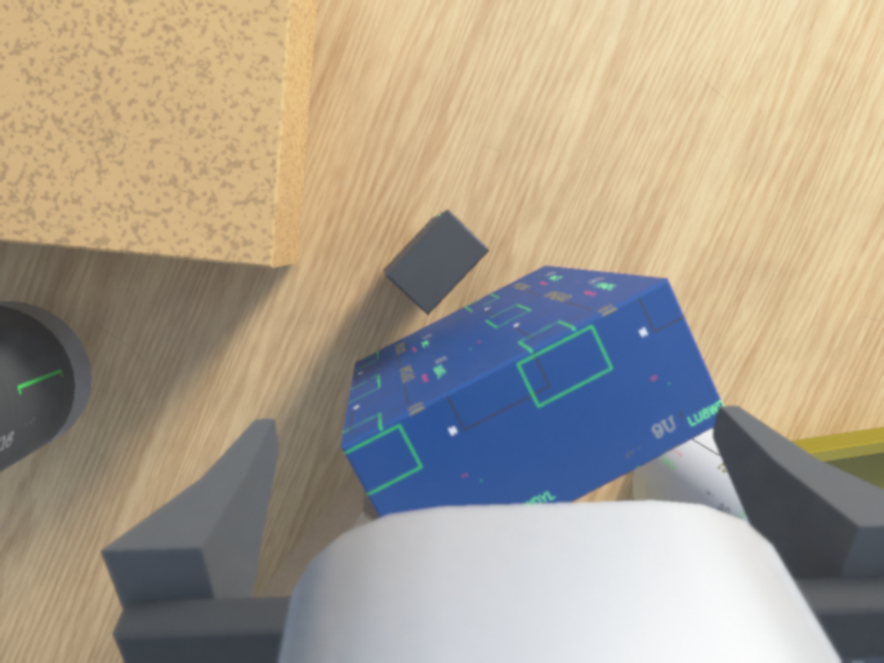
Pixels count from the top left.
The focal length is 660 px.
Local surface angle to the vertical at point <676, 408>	90°
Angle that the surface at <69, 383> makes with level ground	89°
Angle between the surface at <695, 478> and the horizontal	90°
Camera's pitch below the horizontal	81°
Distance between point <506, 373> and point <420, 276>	6 centimetres
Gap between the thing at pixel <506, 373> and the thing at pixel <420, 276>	1 centimetre
